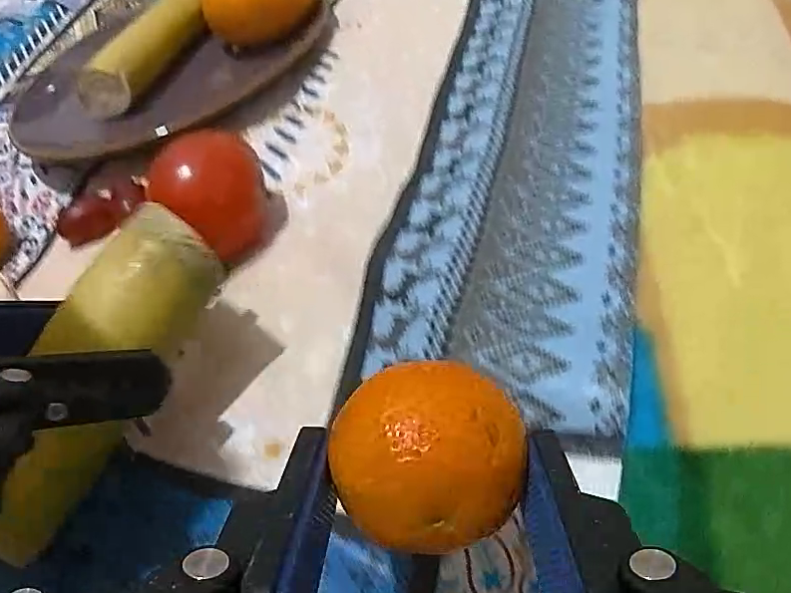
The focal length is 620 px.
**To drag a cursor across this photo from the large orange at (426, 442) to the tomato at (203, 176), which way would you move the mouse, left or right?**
Left

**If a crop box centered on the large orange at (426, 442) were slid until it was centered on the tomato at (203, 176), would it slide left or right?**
Left

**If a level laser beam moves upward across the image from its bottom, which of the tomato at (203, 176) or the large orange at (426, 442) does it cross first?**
The large orange

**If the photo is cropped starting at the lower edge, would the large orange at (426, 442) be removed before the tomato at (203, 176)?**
Yes

